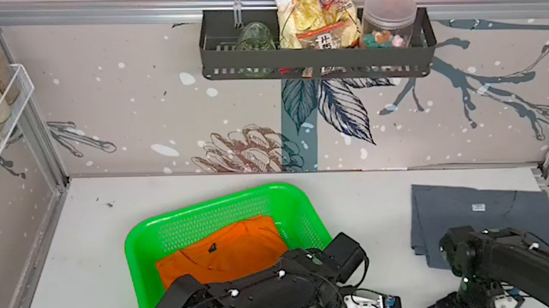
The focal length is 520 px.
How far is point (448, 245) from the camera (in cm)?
86.2
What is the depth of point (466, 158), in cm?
128.0
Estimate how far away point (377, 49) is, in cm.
88.9
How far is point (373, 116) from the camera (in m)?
1.21
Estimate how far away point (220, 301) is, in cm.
57.7
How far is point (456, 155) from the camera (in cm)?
128.4
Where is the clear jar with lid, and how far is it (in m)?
(390, 14), 0.839 m
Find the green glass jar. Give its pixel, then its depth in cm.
(255, 34), 91.5 cm
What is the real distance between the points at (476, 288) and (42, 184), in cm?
99.8
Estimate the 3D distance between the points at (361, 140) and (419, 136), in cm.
13.9
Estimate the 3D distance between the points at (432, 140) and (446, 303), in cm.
49.2
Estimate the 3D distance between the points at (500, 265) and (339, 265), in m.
0.23
